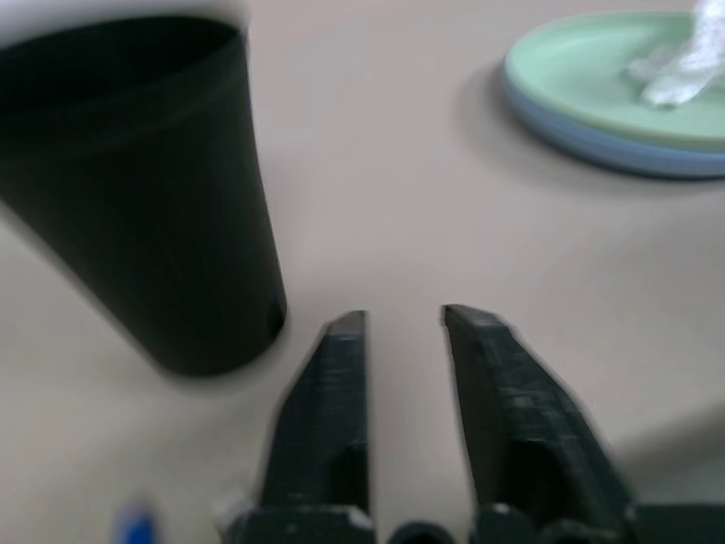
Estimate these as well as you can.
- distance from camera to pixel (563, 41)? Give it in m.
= 0.327
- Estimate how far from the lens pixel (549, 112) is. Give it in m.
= 0.256
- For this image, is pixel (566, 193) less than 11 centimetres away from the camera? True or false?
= false
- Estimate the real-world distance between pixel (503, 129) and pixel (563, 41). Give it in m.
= 0.110
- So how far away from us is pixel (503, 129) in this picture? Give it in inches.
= 11.1
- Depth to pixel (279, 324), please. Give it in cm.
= 18.1
